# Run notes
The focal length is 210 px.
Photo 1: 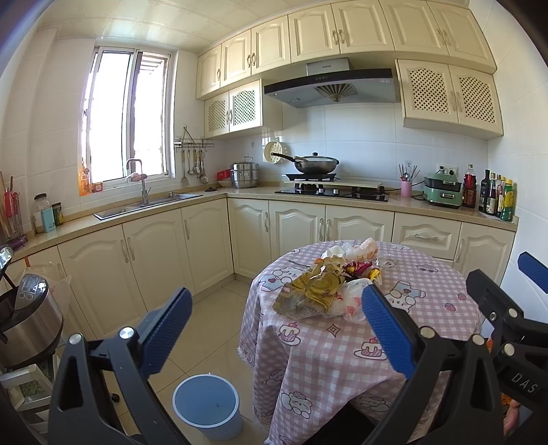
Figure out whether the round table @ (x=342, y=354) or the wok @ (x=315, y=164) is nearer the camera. The round table, by the look of it.
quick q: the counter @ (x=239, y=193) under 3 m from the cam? yes
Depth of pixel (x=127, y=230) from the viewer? Somewhere near 0.982 m.
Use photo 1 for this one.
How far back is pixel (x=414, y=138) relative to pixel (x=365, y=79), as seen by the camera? Estimated 0.310 m.
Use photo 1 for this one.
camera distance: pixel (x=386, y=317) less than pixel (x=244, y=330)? yes
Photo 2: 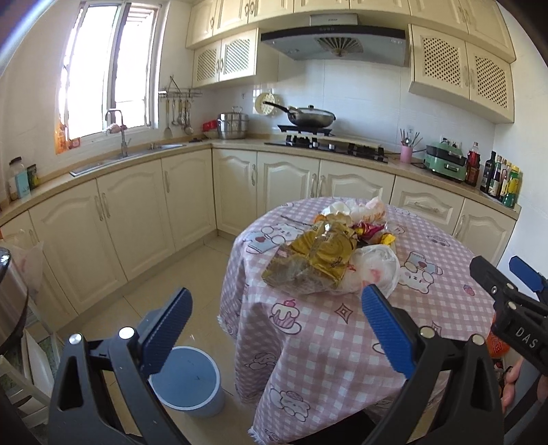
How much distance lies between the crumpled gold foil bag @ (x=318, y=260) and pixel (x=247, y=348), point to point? roughly 0.231 m
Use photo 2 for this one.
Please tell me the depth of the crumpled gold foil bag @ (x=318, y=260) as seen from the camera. Around 0.259 m.
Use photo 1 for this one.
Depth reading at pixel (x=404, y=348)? 0.066 m.
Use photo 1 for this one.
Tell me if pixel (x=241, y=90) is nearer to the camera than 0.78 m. no
